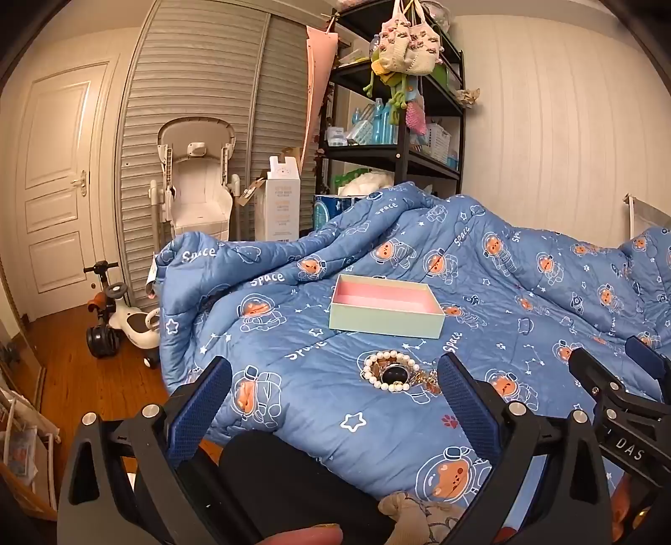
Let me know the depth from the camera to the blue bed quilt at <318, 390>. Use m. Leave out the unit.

0.290

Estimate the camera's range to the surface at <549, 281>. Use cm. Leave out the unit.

54.9

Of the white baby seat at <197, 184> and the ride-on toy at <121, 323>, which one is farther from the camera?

white baby seat

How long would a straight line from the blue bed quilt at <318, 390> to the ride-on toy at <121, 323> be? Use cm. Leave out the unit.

136.2

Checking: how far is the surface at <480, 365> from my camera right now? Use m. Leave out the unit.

0.354

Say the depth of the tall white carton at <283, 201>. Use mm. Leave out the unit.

799

